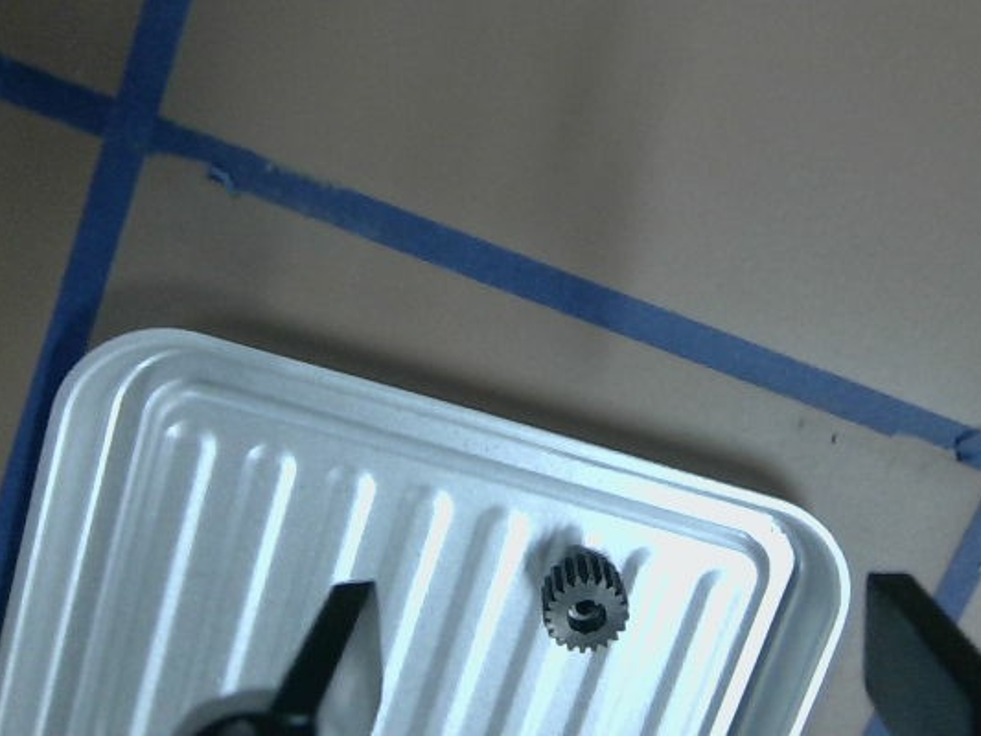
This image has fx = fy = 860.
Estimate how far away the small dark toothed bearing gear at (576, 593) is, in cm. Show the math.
Real span ≈ 2.3 cm
Endpoints: (552, 567), (615, 637)
Span in pixels = sqrt((615 - 552)^2 + (637 - 567)^2) = 94 px
Depth = focal length * real span / span in pixels = 860 * 2.3 / 94 = 21.0 cm
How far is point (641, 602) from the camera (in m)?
0.23
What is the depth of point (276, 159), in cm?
20.5
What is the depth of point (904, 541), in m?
0.23
